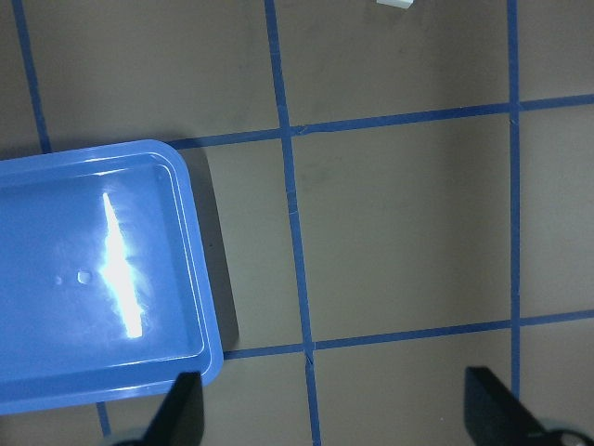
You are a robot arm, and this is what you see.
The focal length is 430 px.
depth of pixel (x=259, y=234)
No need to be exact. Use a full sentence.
Pixel (x=259, y=234) is at a depth of 0.46 m.
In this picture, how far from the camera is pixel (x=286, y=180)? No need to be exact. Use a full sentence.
The estimated depth of pixel (x=286, y=180) from the camera is 0.45 m.
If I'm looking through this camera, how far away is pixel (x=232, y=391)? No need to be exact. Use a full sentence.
In this image, the depth of pixel (x=232, y=391) is roughly 0.50 m.
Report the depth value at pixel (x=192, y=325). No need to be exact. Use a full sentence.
Relative to the camera, pixel (x=192, y=325) sits at a depth of 0.48 m.
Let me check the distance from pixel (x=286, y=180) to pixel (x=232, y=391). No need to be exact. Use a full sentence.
Measured in 3D, the distance from pixel (x=286, y=180) to pixel (x=232, y=391) is 0.25 m.
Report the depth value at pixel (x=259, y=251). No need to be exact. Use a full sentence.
The camera is separated from pixel (x=259, y=251) by 0.47 m.
